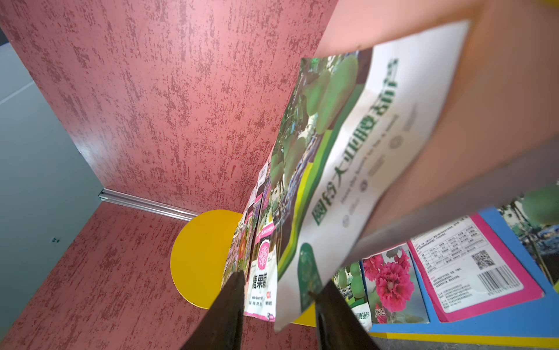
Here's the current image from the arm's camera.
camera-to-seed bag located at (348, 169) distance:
80 mm
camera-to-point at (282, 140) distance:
208 mm
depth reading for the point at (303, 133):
154 mm
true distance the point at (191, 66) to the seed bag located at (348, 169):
394 mm
